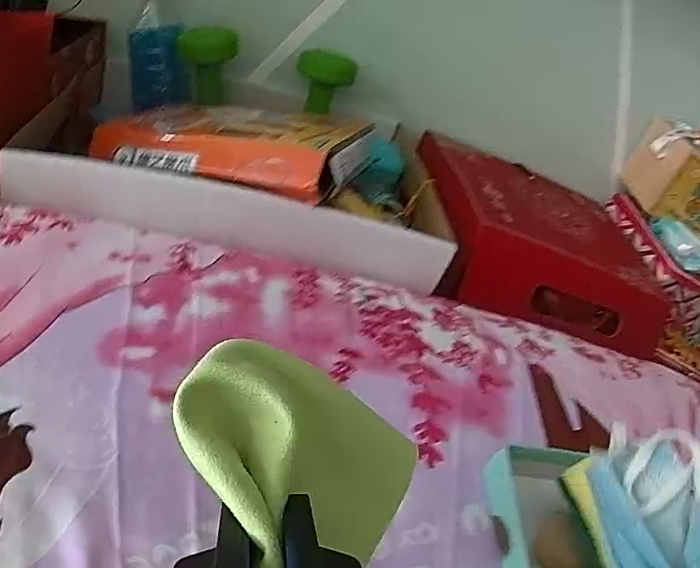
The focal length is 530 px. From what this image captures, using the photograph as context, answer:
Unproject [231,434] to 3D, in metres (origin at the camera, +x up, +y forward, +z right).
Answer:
(-0.032, 0.107, -0.025)

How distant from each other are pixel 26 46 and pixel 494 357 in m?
0.49

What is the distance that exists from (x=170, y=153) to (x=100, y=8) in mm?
311

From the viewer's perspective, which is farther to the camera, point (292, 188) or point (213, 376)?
point (292, 188)

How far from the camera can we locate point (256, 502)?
0.10m

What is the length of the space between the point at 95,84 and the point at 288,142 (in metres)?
0.34

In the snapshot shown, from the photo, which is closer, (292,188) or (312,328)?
(312,328)

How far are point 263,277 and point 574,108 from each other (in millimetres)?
577

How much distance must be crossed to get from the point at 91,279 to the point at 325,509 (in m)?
0.28

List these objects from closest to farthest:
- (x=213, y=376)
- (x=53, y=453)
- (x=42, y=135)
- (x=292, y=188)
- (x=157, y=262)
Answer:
(x=213, y=376)
(x=53, y=453)
(x=157, y=262)
(x=292, y=188)
(x=42, y=135)

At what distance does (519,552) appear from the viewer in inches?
10.16

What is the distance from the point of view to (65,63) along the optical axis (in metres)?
0.48

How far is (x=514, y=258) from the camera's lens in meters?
0.54

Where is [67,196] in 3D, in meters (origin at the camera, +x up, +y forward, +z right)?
(0.080, 0.392, -0.229)

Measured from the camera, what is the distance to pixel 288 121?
20.43 inches

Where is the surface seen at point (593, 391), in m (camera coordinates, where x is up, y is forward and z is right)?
(-0.087, 0.442, 0.225)

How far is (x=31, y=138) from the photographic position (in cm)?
42.9

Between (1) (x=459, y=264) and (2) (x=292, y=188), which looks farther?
(1) (x=459, y=264)

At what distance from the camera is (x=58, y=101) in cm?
48.3

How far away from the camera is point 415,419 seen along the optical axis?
339 mm

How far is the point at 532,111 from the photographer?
28.15 inches

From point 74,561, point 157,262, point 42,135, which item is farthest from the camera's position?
point 42,135

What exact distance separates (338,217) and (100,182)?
0.647ft
